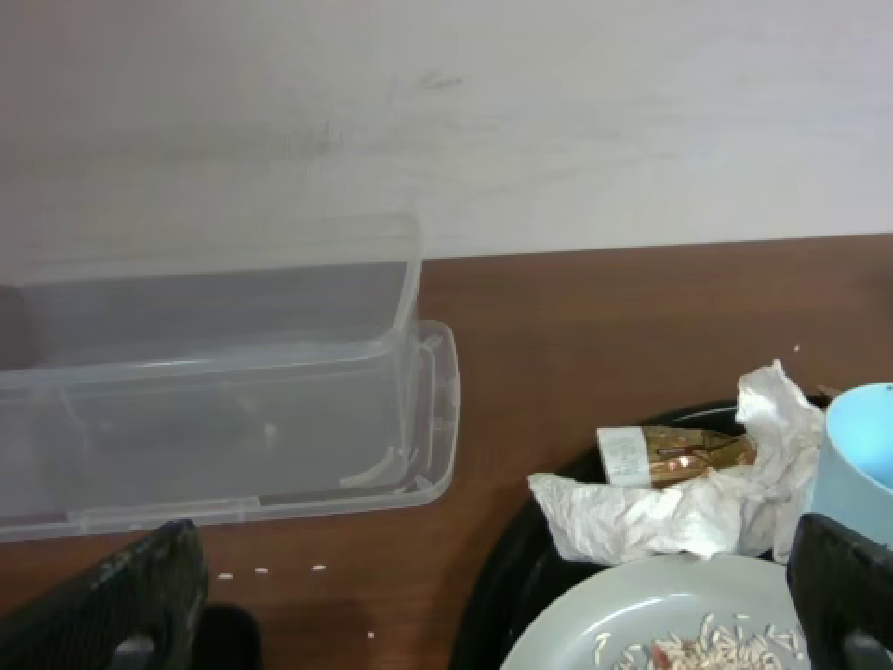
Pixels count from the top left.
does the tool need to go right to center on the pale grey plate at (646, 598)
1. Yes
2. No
1
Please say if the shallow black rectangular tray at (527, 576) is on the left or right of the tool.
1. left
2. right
2
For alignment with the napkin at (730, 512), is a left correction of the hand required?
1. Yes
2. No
2
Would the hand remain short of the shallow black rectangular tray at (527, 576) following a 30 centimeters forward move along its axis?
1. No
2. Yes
1
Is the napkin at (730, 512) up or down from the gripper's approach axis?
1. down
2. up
1
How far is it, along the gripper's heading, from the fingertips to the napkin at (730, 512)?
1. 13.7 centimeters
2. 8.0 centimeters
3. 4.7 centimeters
1
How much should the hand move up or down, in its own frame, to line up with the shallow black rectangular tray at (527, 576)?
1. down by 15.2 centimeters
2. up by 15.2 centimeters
1
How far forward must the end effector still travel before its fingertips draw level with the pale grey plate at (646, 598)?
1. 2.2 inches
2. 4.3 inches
2
